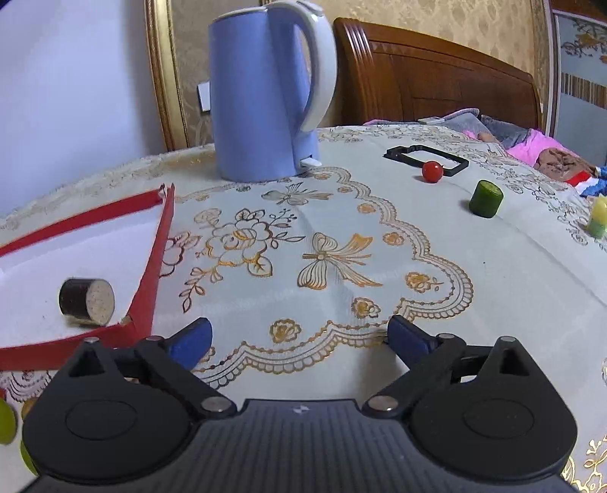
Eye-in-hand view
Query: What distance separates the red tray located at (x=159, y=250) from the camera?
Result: Roughly 198 millimetres.
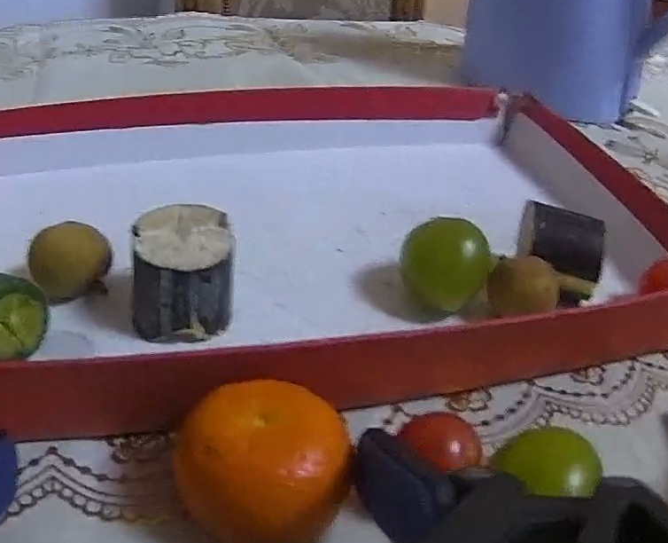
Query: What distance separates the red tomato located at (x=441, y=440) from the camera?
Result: Roughly 162 millimetres.
